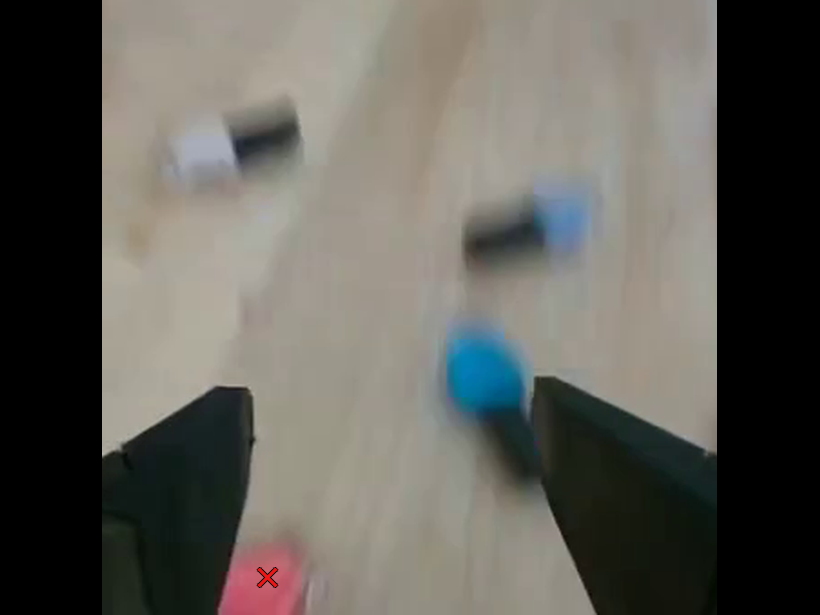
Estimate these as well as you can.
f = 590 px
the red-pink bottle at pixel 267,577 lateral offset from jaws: left 3.1 cm
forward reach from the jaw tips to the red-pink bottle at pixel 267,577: 3.9 cm
